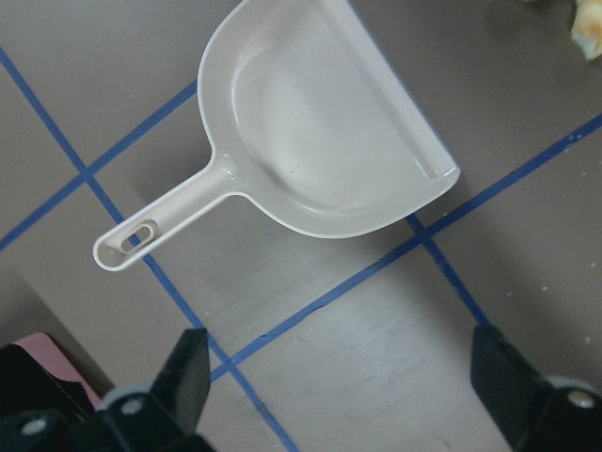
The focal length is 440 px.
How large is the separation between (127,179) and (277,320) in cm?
20.8

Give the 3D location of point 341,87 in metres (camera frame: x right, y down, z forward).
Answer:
(0.030, -0.127, 0.404)

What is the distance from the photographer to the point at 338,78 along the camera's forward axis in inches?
15.86

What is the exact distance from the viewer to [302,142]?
416 millimetres

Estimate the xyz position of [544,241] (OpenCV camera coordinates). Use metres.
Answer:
(0.219, 0.015, 0.408)

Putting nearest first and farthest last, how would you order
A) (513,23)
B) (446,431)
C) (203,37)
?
(513,23) < (203,37) < (446,431)

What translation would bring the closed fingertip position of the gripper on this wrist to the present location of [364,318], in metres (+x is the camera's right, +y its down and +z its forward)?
(0.044, 0.055, 0.279)

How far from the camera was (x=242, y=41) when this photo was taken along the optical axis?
1.287 feet

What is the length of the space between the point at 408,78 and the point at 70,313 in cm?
42.3

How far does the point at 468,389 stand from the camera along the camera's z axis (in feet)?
1.436

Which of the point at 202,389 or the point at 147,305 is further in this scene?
the point at 147,305

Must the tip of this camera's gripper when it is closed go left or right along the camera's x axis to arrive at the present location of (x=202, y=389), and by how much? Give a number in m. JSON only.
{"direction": "left", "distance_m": 0.044}

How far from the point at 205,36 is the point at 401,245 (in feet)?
0.892

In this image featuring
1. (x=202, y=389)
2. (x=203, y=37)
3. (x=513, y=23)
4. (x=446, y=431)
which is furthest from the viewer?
(x=446, y=431)

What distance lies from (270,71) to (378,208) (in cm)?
16.2

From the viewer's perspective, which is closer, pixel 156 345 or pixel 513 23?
pixel 513 23

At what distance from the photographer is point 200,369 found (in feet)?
0.438

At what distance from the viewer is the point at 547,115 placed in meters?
0.391

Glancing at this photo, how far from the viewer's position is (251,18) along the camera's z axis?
38.7 centimetres

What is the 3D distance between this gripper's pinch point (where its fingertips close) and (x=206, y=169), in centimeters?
23.5

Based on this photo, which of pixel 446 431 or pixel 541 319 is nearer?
pixel 541 319

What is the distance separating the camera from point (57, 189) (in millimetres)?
452

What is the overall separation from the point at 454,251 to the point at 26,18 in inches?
18.70

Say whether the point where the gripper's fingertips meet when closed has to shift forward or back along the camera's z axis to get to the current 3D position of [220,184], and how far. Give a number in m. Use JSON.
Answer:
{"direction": "forward", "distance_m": 0.208}

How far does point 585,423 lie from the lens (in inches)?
3.44

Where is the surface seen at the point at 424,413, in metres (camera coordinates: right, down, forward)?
(0.118, 0.192, 0.446)

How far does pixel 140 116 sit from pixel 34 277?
0.695ft
